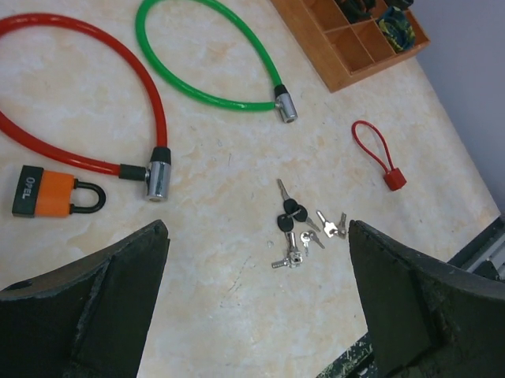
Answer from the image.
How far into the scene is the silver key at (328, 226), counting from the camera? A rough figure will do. Around 17 inches
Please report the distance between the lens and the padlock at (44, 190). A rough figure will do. Around 11 inches
